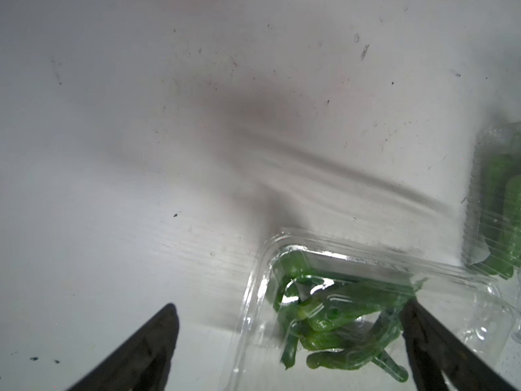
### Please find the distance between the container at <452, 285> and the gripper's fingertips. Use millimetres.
Roughly 214 millimetres.

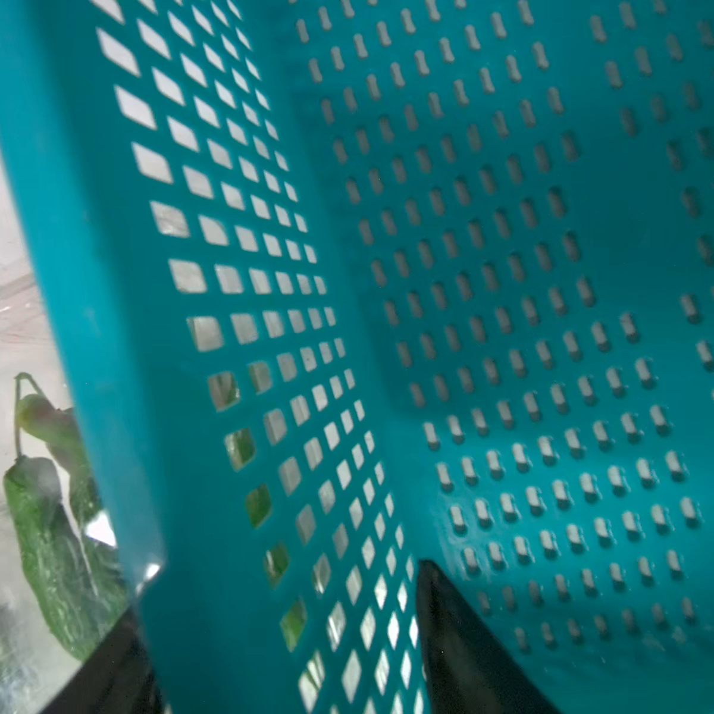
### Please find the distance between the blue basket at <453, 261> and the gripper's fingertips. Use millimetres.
Roughly 109 millimetres.

